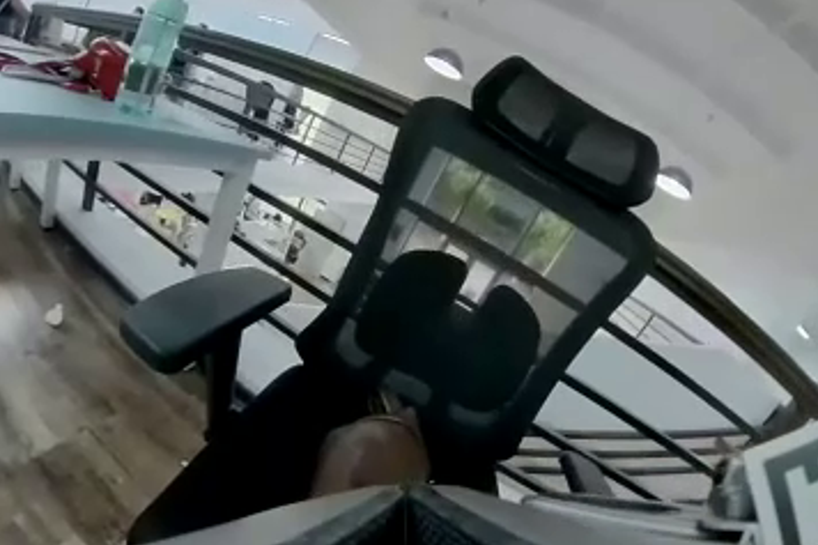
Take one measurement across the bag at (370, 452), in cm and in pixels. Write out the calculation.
Actual span ≈ 14.1 cm
Edges: (318, 459), (423, 446)
Span in pixels = √((423 − 318)² + (459 − 446)²) = 106 px
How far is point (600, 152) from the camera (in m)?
0.52
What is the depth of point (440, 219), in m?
0.57
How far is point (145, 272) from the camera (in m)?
1.20
